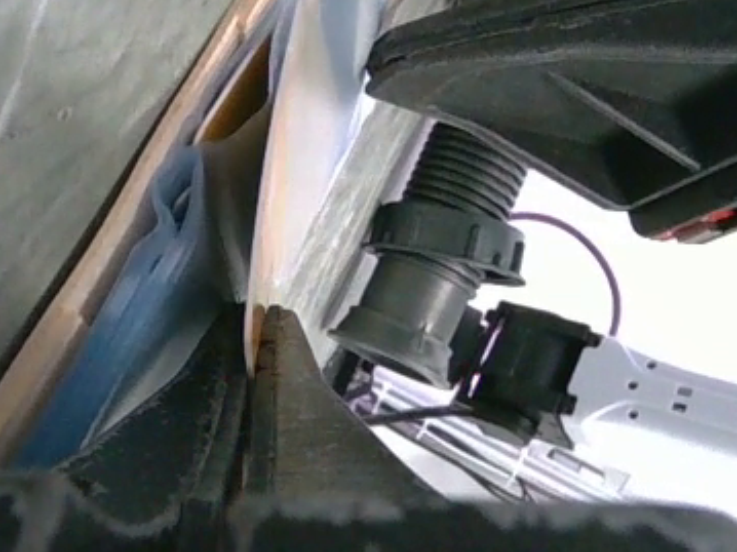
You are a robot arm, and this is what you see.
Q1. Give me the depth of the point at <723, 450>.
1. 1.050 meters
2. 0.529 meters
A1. 2

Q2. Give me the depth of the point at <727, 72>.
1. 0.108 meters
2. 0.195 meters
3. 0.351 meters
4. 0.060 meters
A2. 2

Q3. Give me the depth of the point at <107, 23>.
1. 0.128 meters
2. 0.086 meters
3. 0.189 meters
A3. 2

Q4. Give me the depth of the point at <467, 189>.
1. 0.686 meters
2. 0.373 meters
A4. 2

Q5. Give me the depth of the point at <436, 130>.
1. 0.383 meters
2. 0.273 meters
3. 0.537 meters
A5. 1

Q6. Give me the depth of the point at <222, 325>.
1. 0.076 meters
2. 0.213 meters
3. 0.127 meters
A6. 3

